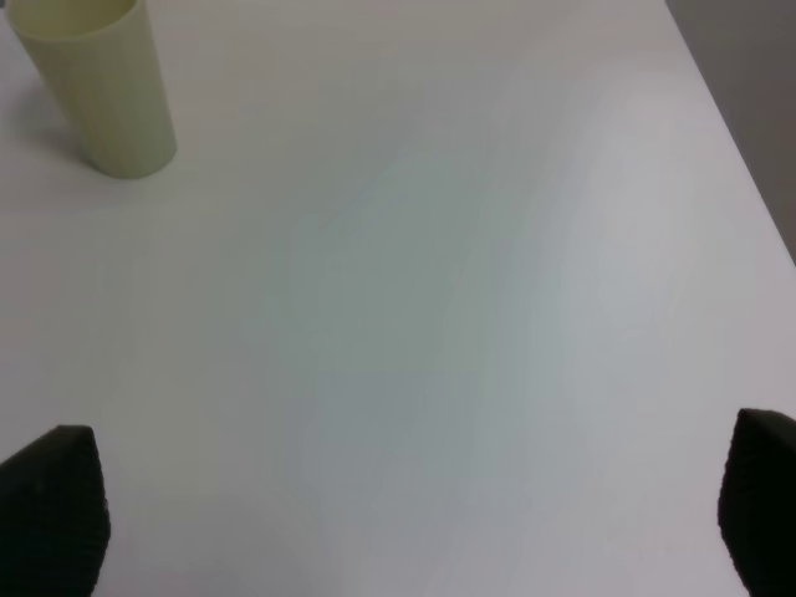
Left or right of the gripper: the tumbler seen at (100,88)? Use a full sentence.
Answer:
Relative to the gripper, the tumbler seen at (100,88) is on the left.
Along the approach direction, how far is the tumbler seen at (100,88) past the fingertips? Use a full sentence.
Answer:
Looking down the gripper's axis, the fingertips are behind the tumbler seen at (100,88) by 27 cm.
